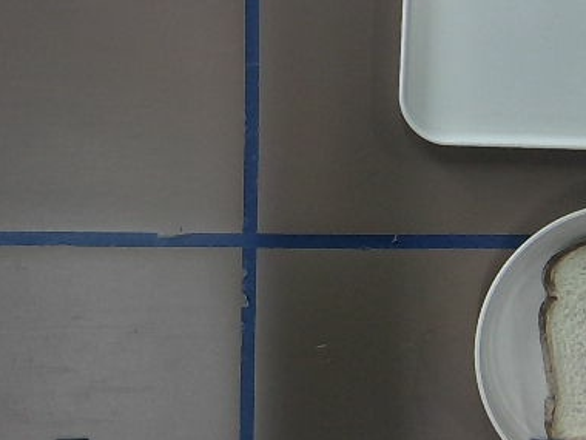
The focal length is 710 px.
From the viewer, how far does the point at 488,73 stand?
0.50m

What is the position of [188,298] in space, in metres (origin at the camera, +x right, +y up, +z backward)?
(-0.072, -0.055, -0.495)

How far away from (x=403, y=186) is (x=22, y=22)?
0.930 feet

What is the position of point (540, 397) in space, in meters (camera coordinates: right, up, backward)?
(0.170, -0.122, -0.509)

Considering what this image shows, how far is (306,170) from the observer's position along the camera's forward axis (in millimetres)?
494

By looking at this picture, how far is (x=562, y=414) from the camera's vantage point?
1.639 ft

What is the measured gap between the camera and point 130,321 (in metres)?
0.49

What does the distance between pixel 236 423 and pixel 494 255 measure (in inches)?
8.45

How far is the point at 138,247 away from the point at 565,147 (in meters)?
0.30

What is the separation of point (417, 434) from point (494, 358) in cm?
7.6

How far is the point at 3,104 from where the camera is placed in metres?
0.47

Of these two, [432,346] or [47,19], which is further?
[432,346]

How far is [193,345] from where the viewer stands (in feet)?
1.63

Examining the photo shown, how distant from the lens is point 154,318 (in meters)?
0.49

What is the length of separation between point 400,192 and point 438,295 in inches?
3.04

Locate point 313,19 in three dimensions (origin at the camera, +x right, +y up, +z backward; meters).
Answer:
(0.014, 0.137, -0.487)

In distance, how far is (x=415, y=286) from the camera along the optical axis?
0.51m

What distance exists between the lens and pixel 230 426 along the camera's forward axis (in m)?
0.50

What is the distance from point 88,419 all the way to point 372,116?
28.8 cm
